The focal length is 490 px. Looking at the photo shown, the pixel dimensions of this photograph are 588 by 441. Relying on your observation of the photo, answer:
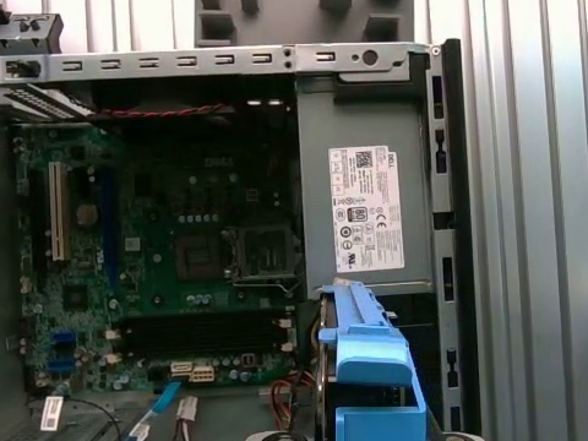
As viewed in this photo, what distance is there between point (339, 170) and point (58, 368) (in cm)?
31.7

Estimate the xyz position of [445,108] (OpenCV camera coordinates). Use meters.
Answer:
(0.093, -0.069, 0.291)

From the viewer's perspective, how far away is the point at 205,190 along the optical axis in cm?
44.2

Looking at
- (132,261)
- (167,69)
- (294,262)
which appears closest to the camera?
(167,69)

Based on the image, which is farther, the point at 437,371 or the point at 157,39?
the point at 157,39

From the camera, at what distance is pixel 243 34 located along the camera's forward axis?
0.457 m

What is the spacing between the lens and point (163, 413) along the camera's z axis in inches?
17.58

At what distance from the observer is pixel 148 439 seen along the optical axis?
0.446 metres

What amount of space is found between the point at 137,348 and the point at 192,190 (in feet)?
0.486

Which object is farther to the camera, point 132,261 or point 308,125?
point 132,261

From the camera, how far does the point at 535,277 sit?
0.455 meters

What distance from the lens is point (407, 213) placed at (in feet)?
0.984

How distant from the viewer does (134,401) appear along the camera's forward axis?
0.443 meters

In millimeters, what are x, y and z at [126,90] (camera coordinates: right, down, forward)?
(-101, -79, 302)

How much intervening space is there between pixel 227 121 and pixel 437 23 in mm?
237

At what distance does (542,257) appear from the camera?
1.494 ft

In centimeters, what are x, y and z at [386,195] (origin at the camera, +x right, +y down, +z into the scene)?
(5.8, -1.6, 30.1)

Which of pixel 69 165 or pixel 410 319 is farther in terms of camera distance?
pixel 69 165

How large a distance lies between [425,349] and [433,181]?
105mm

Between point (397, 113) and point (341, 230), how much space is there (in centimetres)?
8.2

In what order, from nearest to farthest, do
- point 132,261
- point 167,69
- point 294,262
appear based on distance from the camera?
1. point 167,69
2. point 294,262
3. point 132,261

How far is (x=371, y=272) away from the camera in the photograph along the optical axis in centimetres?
30.0

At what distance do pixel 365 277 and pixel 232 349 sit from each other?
188mm
